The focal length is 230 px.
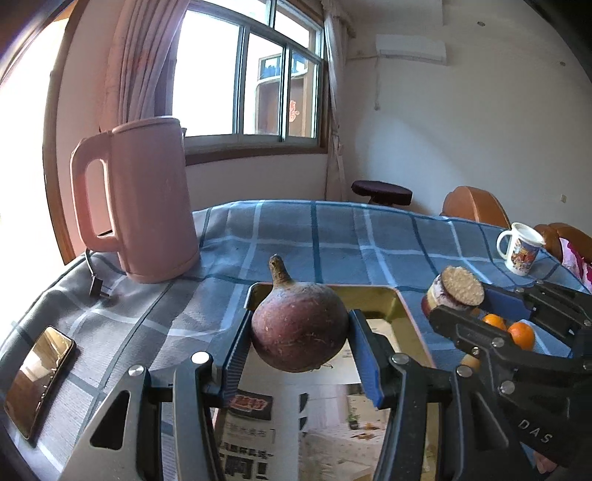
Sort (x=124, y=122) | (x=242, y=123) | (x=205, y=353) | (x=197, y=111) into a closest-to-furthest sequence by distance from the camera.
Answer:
(x=205, y=353) → (x=124, y=122) → (x=197, y=111) → (x=242, y=123)

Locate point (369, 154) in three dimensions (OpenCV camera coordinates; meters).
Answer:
(0.826, -1.169, 2.373)

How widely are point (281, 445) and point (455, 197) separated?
6.468 ft

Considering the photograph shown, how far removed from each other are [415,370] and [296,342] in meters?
0.05

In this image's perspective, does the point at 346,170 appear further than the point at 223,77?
Yes

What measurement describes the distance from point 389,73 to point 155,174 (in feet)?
9.05

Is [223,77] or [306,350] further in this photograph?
[223,77]

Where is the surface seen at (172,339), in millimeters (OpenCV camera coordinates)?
(-128, 86, 196)

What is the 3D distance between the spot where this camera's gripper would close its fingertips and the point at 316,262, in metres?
0.22

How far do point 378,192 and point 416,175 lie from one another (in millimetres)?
678

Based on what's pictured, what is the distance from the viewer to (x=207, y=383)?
66mm

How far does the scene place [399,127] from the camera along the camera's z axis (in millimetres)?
2051

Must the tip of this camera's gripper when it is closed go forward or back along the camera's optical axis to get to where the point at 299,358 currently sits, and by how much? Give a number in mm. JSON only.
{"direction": "back", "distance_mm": 39}

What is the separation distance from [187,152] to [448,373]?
4.112 ft

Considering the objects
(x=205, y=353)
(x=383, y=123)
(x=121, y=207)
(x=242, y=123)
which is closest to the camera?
(x=205, y=353)

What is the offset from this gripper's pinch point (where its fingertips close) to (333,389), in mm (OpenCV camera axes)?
(30, 77, 33)

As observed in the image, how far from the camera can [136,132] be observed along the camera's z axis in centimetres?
19.8

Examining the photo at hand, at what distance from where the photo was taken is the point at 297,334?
91mm

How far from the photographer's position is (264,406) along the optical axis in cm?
14.7

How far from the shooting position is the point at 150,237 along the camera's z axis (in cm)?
26.4

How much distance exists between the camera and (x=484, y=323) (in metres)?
0.09

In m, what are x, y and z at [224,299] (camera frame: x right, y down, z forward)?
(-0.089, 0.054, 0.260)

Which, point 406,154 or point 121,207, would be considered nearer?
point 121,207

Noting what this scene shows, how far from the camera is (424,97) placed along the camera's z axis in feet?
5.68

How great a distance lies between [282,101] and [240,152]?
71.6cm

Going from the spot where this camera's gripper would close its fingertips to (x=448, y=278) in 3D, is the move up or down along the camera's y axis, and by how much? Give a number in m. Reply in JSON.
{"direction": "up", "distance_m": 0.021}

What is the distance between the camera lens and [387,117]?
2.06m
